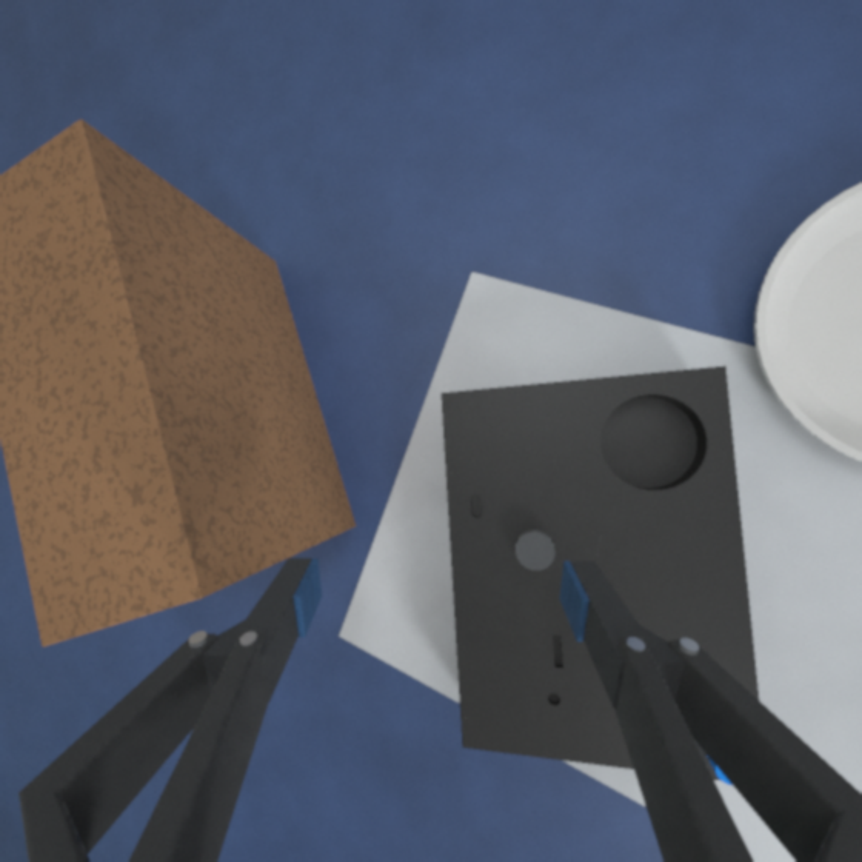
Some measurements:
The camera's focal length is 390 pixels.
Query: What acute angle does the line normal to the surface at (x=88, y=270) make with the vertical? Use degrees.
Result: 0
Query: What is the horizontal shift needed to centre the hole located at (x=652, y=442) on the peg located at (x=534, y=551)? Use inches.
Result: 3.2
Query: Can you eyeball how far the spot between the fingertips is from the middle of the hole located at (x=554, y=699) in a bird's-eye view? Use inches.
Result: 3.6
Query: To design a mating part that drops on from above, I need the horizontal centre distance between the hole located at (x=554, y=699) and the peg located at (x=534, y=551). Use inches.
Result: 3.1
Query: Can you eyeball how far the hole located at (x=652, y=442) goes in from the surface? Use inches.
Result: 0.5
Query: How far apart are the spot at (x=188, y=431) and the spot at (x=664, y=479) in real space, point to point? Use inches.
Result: 9.0
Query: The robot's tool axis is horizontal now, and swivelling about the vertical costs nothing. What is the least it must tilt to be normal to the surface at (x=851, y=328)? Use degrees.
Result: 90
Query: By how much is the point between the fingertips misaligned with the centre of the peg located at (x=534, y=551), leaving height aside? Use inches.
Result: 1.5
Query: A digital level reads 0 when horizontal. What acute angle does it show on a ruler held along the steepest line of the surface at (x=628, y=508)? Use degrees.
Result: 0
